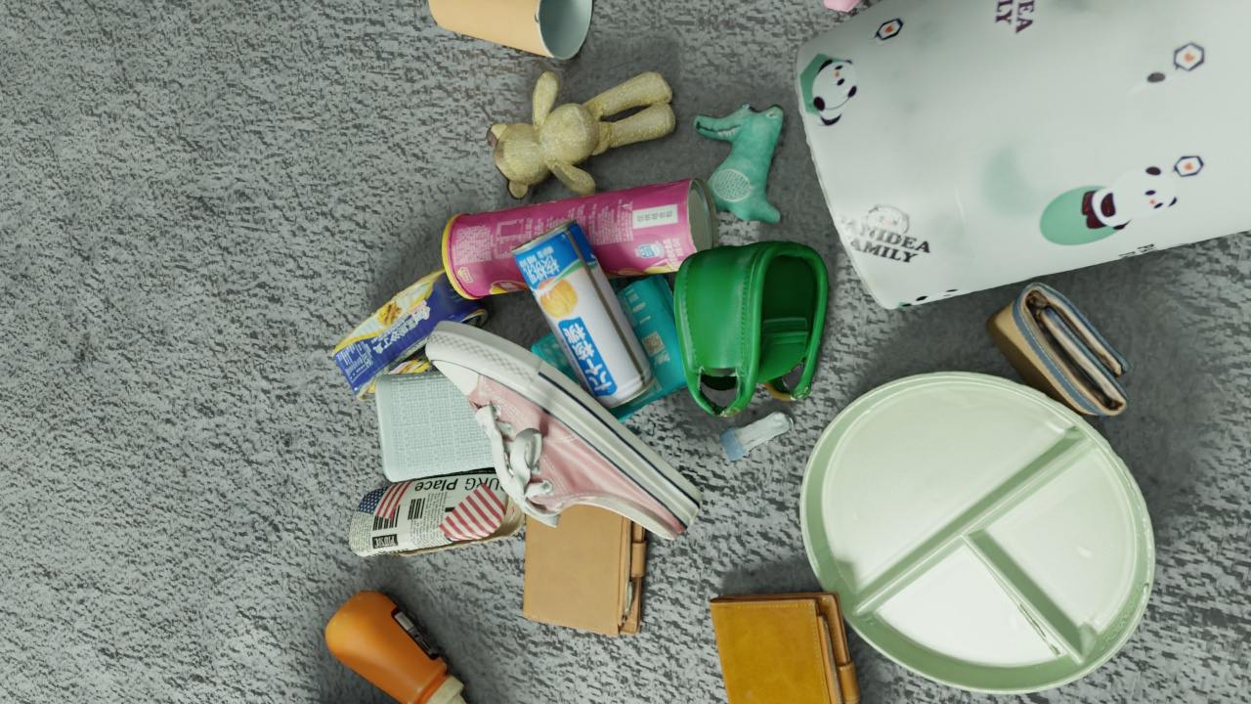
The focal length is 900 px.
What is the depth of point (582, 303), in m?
0.630
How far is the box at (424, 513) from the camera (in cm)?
77.4
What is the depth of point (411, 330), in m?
0.760
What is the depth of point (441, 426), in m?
0.714
